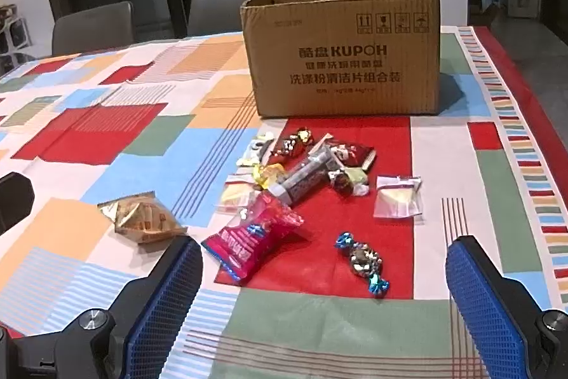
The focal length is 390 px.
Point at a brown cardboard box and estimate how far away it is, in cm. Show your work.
Position in the image: (330, 48)
Endpoints: (246, 49), (438, 44)
Size in pixels = √((438 - 246)² + (49 - 44)²) = 192 px
Physical size ≈ 23.0 cm
Depth = focal length · physical size / size in pixels = 390 · 23.0 / 192 = 46.7 cm
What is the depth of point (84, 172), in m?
0.45
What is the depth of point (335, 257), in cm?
31.0
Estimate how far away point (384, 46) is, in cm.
44.4
